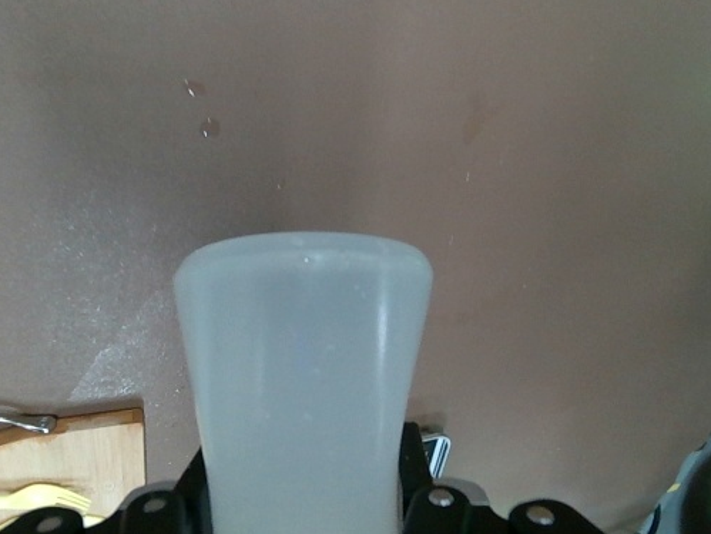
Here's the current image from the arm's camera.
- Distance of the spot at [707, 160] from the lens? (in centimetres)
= 52.8
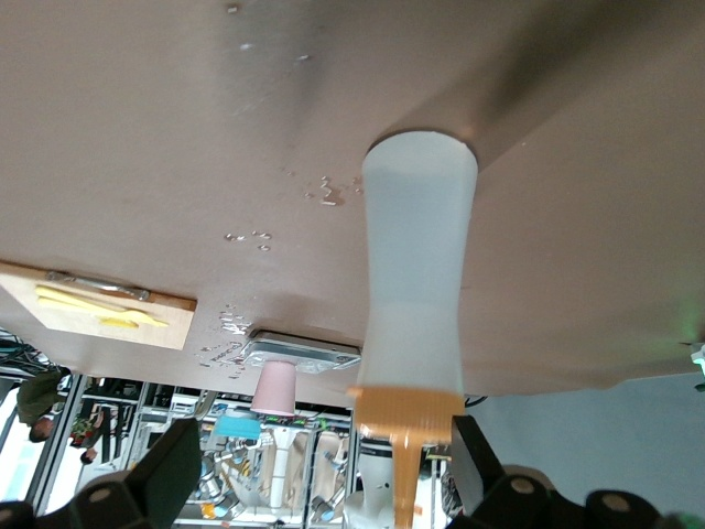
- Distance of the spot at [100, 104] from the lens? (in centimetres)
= 24.3
